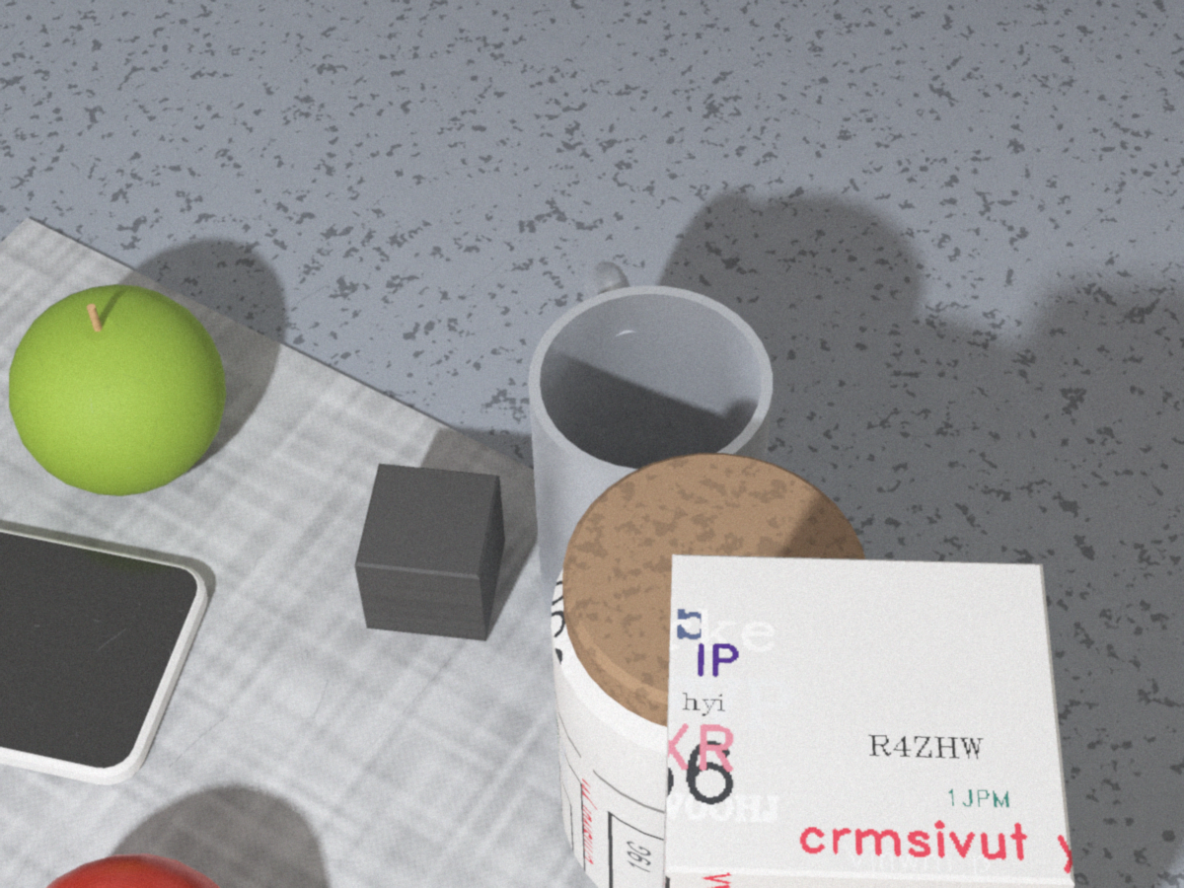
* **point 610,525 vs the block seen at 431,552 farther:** the block seen at 431,552
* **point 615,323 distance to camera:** 0.593 meters
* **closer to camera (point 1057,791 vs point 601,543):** point 1057,791
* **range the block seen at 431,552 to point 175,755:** 0.097 meters
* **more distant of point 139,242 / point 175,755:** point 139,242
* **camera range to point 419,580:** 0.613 meters
